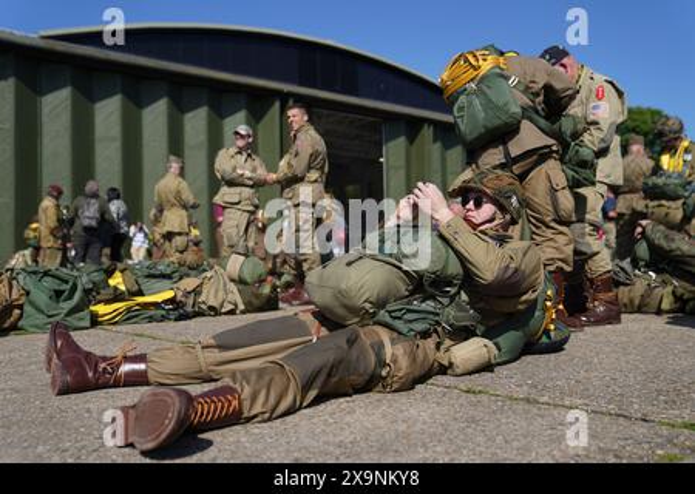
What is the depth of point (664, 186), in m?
5.37
